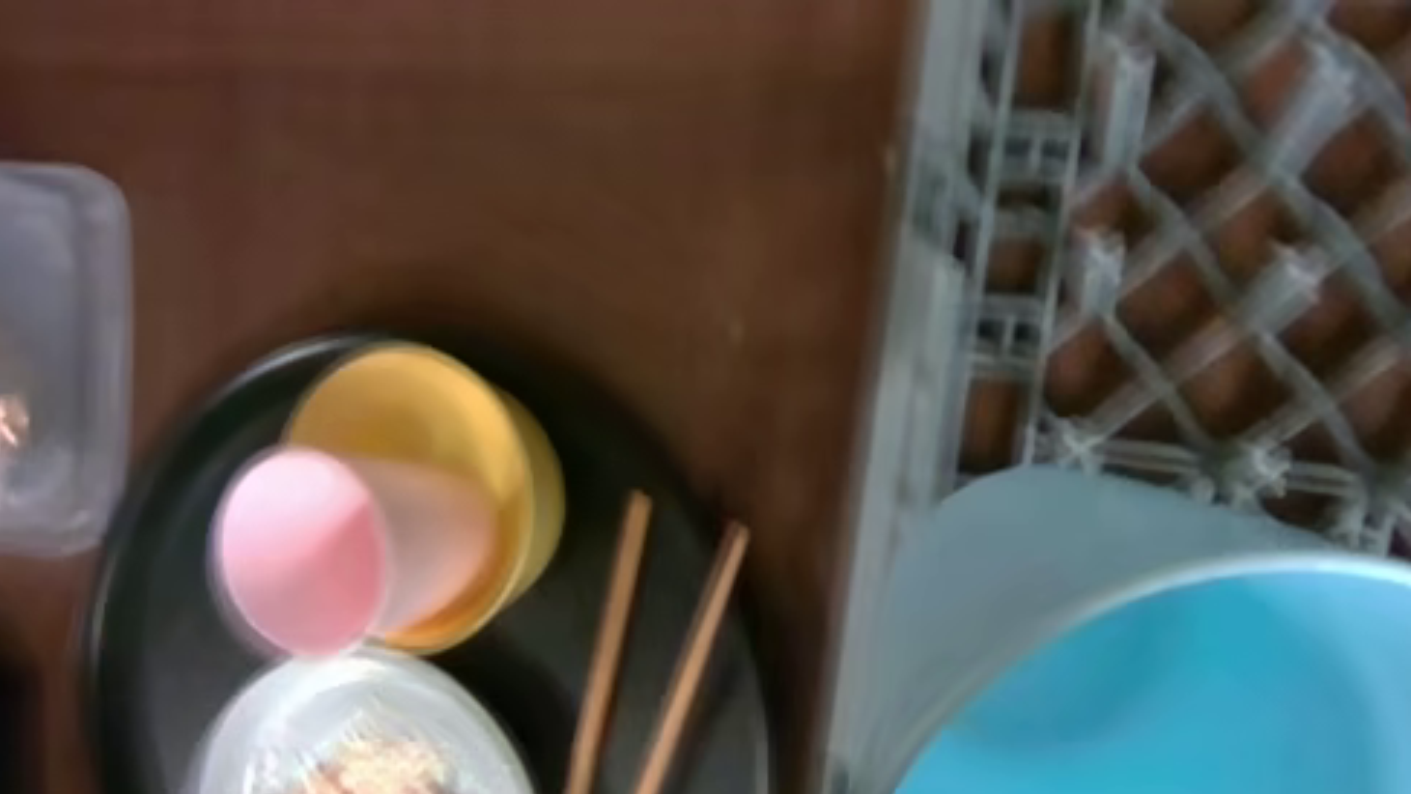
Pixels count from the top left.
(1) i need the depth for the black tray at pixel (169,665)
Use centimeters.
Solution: 46.6 centimeters
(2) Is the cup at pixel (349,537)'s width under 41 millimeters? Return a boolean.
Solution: false
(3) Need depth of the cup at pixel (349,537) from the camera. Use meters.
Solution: 0.334 meters
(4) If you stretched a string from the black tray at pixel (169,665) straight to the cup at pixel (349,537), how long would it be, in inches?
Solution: 8.6 inches
